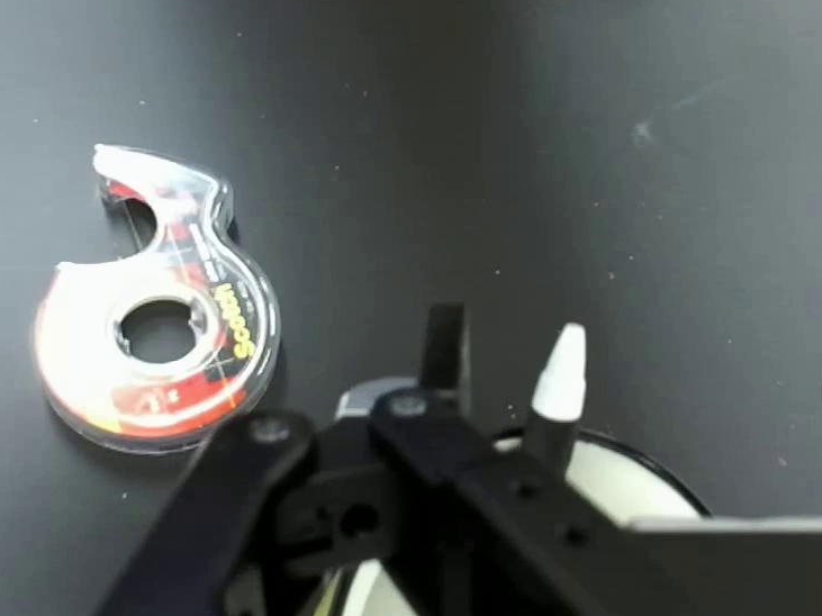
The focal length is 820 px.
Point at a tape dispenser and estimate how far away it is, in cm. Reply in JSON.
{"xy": [82, 340], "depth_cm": 22.6}
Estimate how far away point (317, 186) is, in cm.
28.9
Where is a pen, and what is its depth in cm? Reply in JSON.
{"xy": [562, 382], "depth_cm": 16.7}
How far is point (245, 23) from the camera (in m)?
0.309
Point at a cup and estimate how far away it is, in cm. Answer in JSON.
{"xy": [624, 485], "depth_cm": 18.2}
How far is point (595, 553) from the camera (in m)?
0.082
